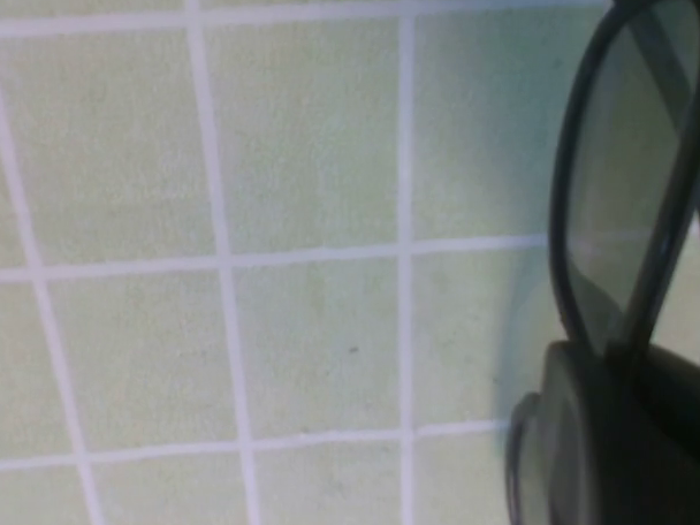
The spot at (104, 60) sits 5 in from the camera.
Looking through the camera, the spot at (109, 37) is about 5 in away.
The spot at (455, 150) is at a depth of 6 in.
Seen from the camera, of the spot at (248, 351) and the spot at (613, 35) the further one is the spot at (248, 351).
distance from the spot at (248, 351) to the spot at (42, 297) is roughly 2 in
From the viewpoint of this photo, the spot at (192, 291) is 6 in away.
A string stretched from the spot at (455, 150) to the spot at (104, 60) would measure 3 in.
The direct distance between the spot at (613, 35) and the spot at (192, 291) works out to 4 in.
